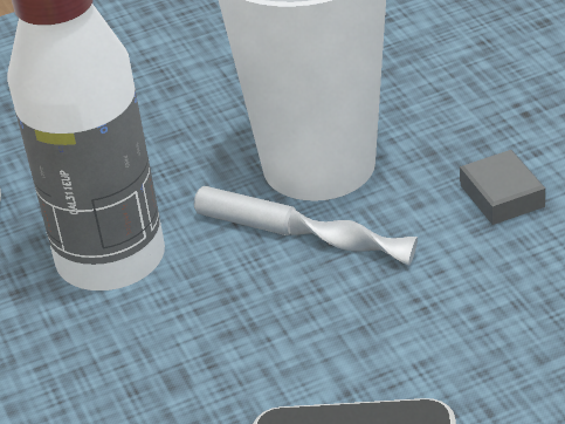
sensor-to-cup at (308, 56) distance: 0.602 m
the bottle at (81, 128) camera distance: 0.575 m
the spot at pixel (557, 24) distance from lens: 0.748 m
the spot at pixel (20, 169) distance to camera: 0.698 m
